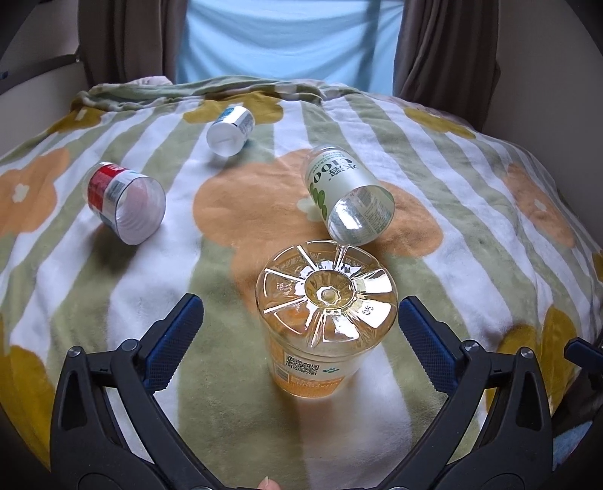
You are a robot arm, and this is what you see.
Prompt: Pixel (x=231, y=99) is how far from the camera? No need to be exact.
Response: 54 centimetres

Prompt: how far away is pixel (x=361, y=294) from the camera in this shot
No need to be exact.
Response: 9 centimetres

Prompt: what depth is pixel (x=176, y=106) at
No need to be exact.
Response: 50 centimetres

